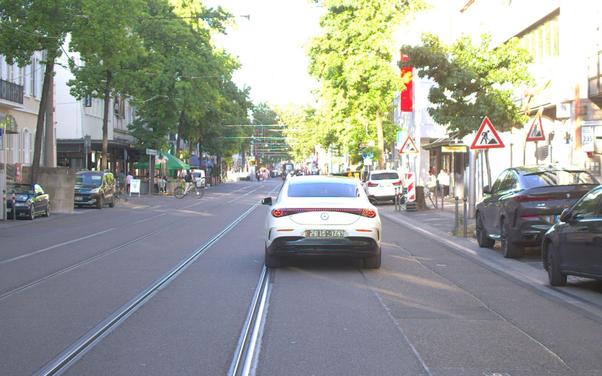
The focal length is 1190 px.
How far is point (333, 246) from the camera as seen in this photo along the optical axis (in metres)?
17.4

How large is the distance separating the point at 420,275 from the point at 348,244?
121cm

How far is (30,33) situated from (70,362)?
1411 inches

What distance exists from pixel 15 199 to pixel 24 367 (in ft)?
101

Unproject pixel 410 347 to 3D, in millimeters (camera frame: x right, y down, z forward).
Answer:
(946, 1373, 10237)

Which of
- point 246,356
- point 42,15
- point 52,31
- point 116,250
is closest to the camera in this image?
point 246,356

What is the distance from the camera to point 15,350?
996 centimetres

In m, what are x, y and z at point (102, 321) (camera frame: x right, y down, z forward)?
(-2.00, 1.33, 11.92)

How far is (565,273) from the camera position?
16.3 m

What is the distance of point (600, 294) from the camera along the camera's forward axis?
15.4 metres

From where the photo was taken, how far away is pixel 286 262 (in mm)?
18073

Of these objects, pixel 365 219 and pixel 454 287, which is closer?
pixel 454 287

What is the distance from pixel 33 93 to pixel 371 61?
18.2 meters

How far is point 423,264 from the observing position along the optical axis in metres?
19.8

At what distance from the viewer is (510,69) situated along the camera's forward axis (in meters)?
28.8

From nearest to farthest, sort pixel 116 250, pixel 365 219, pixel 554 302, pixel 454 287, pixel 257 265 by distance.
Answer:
pixel 554 302
pixel 454 287
pixel 365 219
pixel 257 265
pixel 116 250

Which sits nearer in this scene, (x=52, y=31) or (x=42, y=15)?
(x=42, y=15)

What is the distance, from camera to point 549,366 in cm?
931

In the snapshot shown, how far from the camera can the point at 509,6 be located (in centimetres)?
5274

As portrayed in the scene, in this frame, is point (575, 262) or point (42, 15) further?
point (42, 15)

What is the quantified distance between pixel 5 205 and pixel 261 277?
2040 centimetres

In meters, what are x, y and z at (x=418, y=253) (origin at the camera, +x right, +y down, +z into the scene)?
(2.22, 1.22, 22.32)

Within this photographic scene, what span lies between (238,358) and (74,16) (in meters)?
37.7
